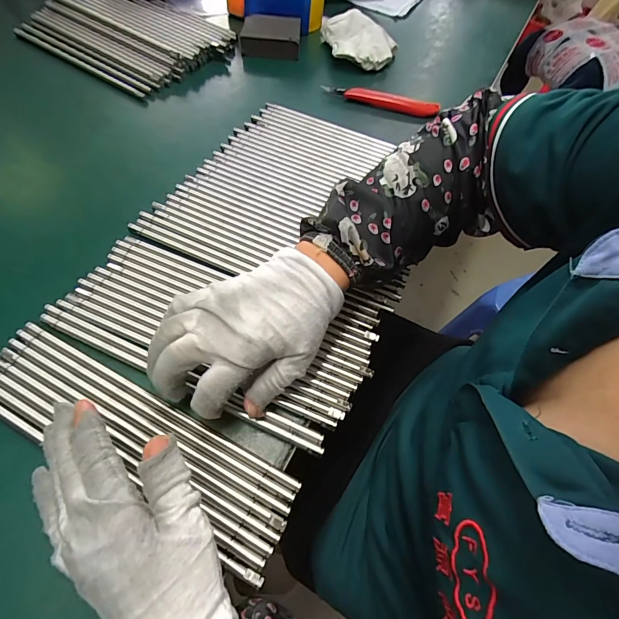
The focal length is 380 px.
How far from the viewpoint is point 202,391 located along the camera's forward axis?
241 millimetres

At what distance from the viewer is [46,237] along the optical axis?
0.356m

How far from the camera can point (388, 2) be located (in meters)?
0.653

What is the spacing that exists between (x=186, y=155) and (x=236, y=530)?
0.366 metres

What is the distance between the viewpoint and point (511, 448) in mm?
179

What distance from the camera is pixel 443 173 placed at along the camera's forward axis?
28.3cm

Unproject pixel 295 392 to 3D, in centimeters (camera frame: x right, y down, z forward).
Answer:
(-1.1, 6.3, 28.6)

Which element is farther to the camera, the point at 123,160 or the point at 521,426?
the point at 123,160

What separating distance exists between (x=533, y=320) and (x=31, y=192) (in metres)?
0.462

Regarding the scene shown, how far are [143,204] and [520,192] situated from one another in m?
0.329

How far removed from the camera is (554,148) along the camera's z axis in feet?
0.805

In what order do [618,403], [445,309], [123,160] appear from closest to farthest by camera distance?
[618,403] → [123,160] → [445,309]

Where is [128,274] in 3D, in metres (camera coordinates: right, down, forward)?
(-0.158, -0.031, 0.331)

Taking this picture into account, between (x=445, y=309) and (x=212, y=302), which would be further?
(x=445, y=309)

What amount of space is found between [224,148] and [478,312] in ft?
1.894

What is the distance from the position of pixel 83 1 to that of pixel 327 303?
0.593 metres

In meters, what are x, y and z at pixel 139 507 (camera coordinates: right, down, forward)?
(-0.088, 0.102, 0.197)

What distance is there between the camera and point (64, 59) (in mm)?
496

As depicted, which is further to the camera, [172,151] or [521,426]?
[172,151]

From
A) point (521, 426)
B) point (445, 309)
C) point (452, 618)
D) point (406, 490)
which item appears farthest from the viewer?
point (445, 309)

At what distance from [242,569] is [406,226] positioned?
25.2 cm

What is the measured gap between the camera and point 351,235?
0.881 feet

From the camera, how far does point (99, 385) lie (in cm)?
27.9
